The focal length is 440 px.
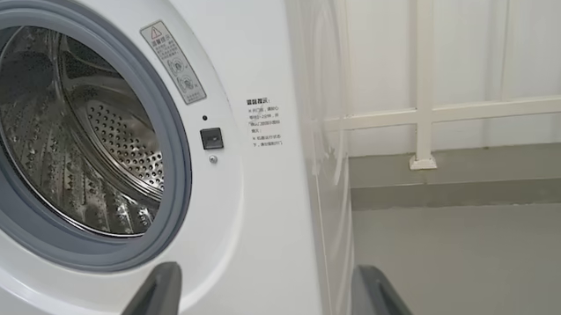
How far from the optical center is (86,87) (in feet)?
2.503

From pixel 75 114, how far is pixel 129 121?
0.361ft

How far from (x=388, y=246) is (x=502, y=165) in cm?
42.2

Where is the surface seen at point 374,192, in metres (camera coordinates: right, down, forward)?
(0.246, 0.094, 1.153)

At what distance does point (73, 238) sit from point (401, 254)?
2.330 ft

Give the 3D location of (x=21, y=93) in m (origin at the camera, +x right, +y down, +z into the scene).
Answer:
(-0.387, -0.096, 0.627)

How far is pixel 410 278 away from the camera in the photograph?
0.892m

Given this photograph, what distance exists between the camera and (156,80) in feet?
1.385

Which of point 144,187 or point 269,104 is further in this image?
point 144,187

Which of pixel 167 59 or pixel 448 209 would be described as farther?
pixel 448 209

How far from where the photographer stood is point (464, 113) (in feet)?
3.961

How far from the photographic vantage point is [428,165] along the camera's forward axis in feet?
4.025

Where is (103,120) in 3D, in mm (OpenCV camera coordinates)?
(-327, -67, 785)

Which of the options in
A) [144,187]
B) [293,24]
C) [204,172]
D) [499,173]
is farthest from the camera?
[499,173]

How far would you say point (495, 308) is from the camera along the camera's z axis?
2.530 ft

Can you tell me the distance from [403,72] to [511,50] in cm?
26.0

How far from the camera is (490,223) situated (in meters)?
1.051

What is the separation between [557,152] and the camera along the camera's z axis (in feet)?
3.979

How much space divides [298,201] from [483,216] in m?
0.841

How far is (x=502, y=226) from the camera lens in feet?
3.398

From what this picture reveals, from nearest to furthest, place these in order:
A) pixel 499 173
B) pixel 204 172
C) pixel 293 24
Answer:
pixel 293 24, pixel 204 172, pixel 499 173

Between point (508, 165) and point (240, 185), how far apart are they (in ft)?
3.218

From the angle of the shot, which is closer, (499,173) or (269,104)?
(269,104)
